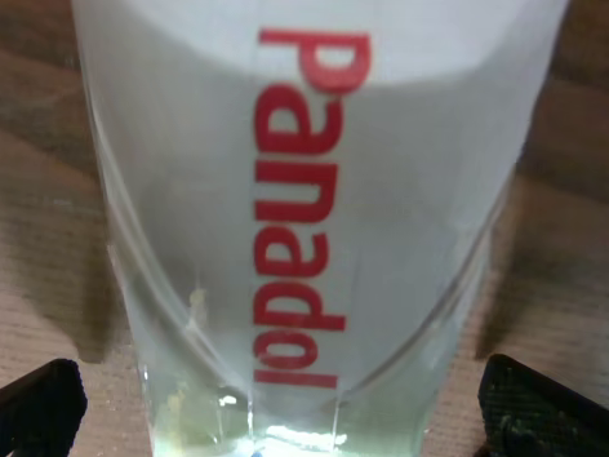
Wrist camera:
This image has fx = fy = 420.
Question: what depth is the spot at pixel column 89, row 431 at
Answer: About 4.5in.

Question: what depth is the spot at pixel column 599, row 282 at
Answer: About 3.7in.

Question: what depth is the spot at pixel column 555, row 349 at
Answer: About 4.1in.

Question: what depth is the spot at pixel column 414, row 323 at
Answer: About 2.1in.

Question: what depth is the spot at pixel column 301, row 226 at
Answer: About 1.8in.

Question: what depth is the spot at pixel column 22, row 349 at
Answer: About 3.8in.

